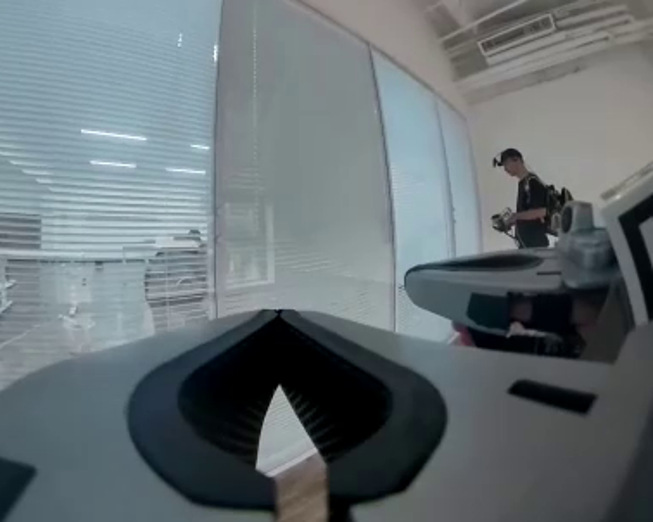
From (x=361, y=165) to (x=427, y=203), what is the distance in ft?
2.694

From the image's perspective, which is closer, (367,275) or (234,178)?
(234,178)

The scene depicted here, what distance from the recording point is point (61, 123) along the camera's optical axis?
0.413m

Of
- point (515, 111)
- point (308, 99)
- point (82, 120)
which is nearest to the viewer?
point (82, 120)

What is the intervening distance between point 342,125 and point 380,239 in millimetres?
661

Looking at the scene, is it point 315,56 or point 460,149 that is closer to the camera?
point 315,56

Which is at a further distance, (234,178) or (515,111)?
(515,111)

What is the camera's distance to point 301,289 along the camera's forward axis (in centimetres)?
109.6

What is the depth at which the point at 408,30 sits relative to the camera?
1.859m

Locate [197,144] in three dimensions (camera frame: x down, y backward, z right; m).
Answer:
(-0.370, -0.718, -0.417)

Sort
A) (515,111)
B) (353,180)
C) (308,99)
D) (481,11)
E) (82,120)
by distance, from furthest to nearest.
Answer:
(515,111) > (481,11) > (353,180) > (308,99) > (82,120)

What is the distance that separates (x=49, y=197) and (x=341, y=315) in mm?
1217

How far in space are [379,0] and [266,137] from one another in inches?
75.60

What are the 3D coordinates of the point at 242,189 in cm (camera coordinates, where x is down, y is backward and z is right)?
(-24.7, -86.0, -29.4)

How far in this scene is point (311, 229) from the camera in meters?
1.111

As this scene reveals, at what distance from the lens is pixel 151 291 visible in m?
0.680

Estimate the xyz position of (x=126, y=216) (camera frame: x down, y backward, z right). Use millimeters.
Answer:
(-99, -602, -563)

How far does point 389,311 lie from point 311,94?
128.1 cm

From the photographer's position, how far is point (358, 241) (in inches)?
52.78

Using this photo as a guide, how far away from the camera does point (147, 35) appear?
51.3 cm

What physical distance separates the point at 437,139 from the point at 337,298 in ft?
5.803

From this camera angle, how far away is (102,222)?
55.6cm

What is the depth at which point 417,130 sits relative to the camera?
182.4cm
